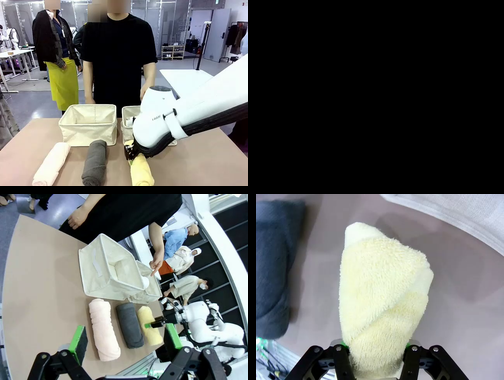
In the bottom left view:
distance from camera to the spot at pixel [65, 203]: 82 inches.
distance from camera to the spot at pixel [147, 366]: 37 inches.
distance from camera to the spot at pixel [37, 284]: 14 inches.
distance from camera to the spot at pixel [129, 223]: 26 inches.
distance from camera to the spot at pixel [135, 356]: 24 inches.
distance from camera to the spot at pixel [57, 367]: 3 inches.
